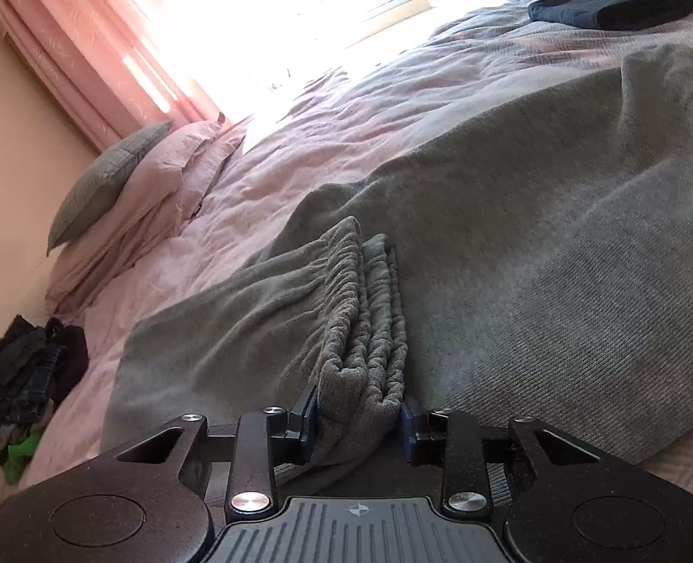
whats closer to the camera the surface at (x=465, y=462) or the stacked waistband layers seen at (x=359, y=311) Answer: the surface at (x=465, y=462)
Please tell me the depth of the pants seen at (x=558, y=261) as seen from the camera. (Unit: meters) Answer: 0.143m
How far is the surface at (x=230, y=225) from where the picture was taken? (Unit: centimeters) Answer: 54.8cm
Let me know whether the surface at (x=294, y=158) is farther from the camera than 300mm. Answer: yes
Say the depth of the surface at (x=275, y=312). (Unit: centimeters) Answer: 22.6cm
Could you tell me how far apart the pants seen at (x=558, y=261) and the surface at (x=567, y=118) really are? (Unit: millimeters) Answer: 105mm
